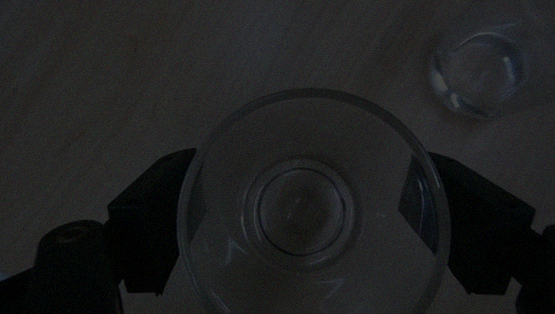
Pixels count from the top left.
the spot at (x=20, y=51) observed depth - 21.2 cm
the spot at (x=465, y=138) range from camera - 17.7 cm
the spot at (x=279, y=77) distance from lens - 19.2 cm
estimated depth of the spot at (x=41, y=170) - 19.8 cm
